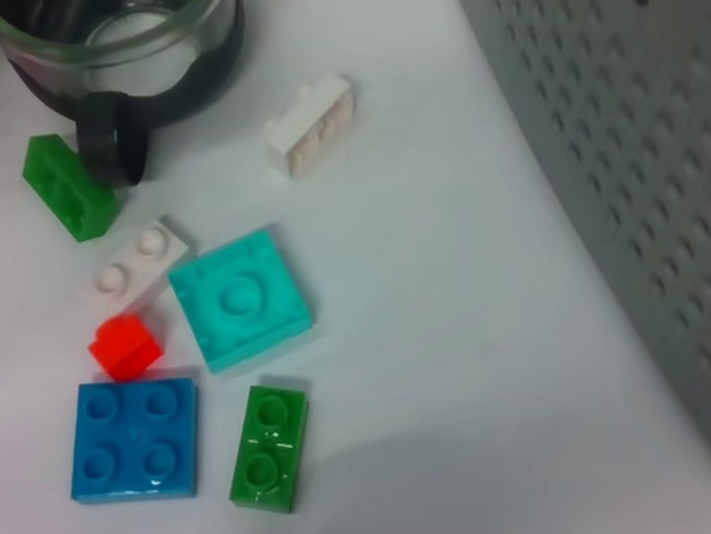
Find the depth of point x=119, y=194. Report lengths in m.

It's 0.269 metres away.

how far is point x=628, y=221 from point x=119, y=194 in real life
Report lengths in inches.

They're about 6.0 inches apart.

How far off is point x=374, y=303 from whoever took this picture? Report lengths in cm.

The camera is 25.1 centimetres from point x=374, y=303.

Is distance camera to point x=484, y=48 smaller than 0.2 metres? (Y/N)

N

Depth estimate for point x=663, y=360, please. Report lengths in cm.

22.4 centimetres, roughly.

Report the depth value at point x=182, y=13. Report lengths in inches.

It's 9.2 inches away.

